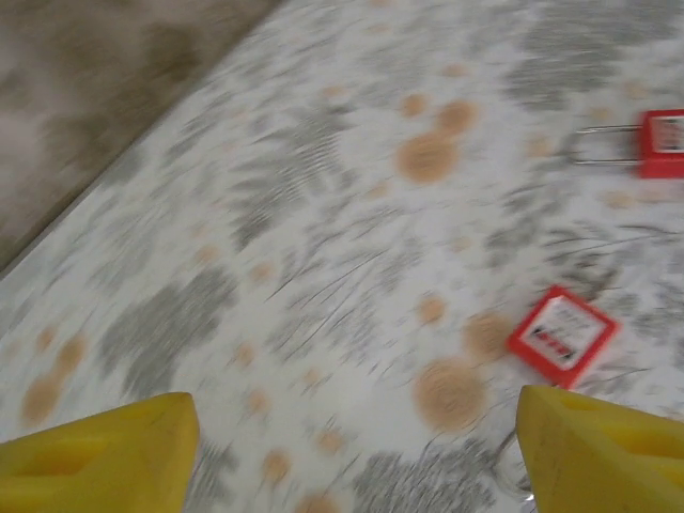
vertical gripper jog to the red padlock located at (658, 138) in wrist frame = Up: 3 cm
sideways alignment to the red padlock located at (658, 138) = Right: 19 cm
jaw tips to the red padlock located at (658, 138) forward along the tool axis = 18 cm
